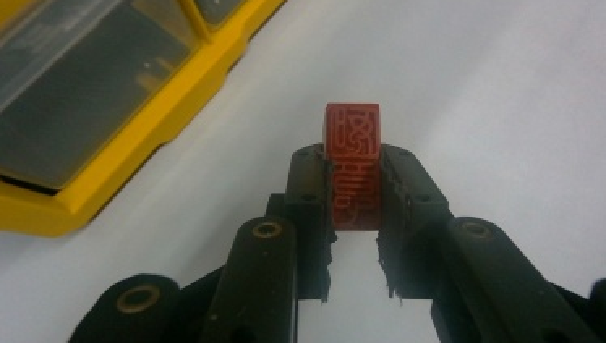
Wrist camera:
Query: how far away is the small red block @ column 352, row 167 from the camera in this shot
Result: 10.7 cm
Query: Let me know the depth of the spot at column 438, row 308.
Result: 7.4 cm
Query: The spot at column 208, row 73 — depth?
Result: 20.6 cm
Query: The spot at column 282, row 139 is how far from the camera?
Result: 21.4 cm
